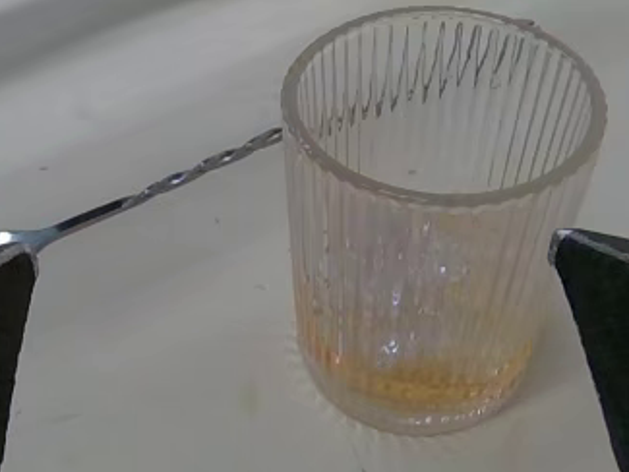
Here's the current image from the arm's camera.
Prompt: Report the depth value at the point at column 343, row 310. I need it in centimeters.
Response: About 19.0 centimeters

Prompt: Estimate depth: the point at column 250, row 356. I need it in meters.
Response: About 0.234 meters

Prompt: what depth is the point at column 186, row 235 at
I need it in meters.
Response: About 0.265 meters

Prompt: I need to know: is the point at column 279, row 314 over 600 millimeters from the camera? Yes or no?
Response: No

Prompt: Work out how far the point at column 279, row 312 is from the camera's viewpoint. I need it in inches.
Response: About 9.6 inches

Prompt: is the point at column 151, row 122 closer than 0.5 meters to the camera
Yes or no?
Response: Yes

